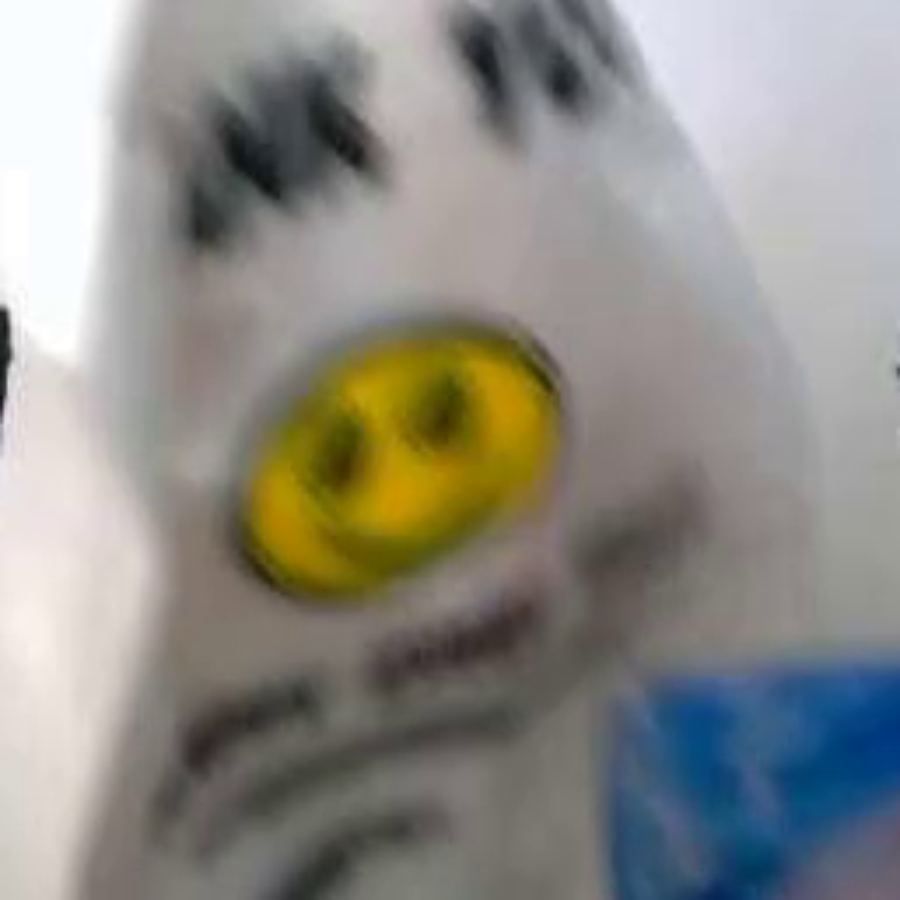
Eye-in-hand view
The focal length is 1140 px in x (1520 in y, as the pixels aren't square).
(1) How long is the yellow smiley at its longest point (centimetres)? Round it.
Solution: 11 cm or so.
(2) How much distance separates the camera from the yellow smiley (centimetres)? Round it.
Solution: Approximately 37 cm.
